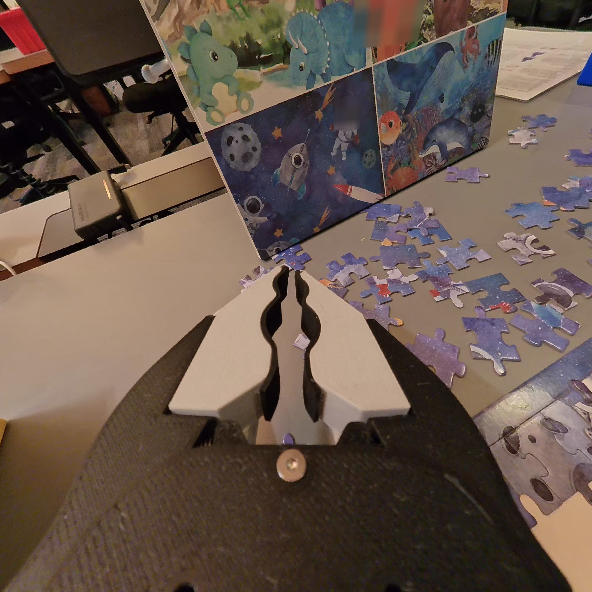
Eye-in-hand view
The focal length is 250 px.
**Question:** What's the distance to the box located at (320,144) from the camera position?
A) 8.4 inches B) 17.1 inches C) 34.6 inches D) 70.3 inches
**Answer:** A)

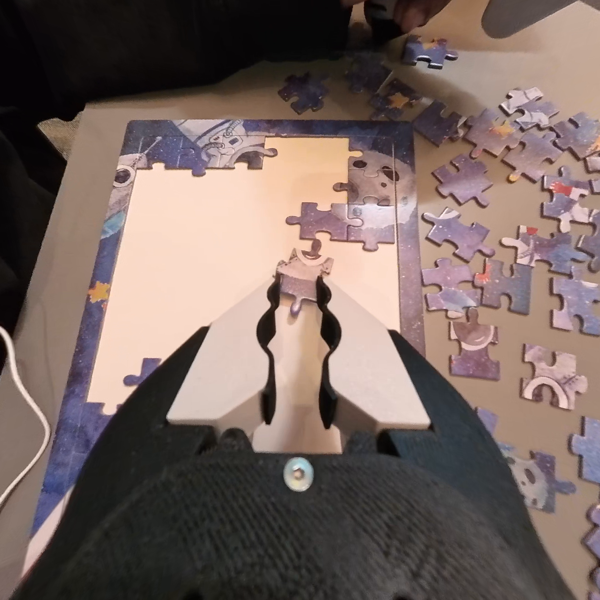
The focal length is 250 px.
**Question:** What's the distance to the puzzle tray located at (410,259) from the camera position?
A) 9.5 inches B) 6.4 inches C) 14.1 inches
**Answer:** B)

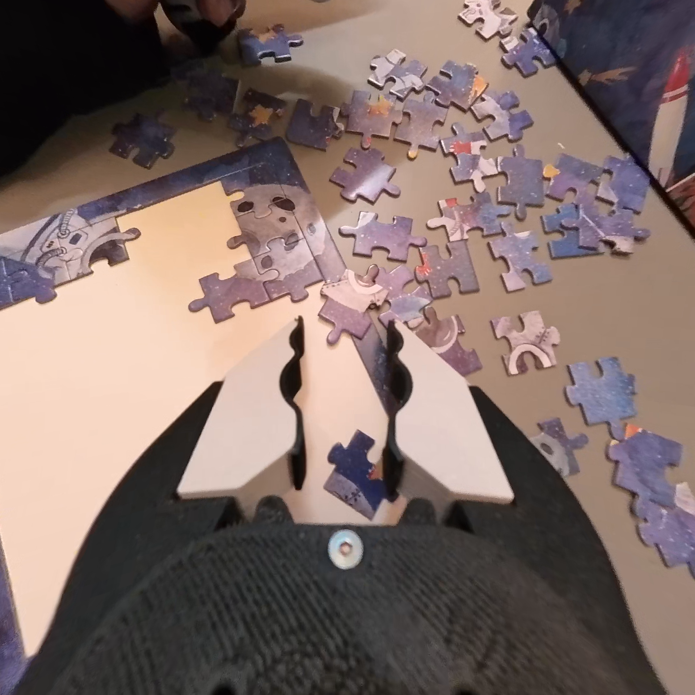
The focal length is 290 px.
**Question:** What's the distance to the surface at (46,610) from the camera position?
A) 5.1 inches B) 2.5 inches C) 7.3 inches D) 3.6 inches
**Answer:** A)

